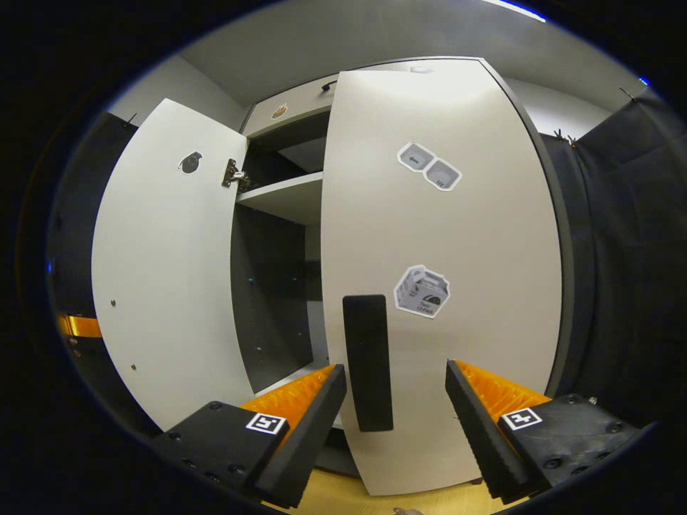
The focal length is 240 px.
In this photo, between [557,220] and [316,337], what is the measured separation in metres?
0.613

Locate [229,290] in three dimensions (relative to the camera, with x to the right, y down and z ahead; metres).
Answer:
(-0.210, 0.065, 0.375)

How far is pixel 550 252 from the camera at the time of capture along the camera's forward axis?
0.145m

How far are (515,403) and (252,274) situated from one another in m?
0.468

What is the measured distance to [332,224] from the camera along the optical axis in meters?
0.197

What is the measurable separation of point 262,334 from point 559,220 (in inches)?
21.17

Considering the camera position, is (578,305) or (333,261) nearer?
(333,261)

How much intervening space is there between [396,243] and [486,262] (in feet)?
0.259

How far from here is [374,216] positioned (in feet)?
0.620

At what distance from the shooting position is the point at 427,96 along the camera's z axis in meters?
0.191

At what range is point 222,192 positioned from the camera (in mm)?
363

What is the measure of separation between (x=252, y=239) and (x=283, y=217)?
0.123 meters

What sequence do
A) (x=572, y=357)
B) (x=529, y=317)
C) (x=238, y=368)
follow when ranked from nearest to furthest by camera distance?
(x=529, y=317) < (x=238, y=368) < (x=572, y=357)

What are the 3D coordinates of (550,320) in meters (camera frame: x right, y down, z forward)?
(0.188, 0.068, 0.138)

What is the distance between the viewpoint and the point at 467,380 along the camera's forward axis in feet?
0.325

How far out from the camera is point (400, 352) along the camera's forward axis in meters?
0.171

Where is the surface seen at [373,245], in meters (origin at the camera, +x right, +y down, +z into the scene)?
(0.024, -0.011, 0.186)

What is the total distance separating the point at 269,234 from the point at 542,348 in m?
0.534

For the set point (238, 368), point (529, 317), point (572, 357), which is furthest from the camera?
point (572, 357)

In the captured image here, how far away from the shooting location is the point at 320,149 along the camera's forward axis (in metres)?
0.510

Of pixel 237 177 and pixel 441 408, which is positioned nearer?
pixel 441 408

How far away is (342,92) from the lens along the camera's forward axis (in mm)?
218

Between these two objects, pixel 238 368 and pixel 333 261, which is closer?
pixel 333 261
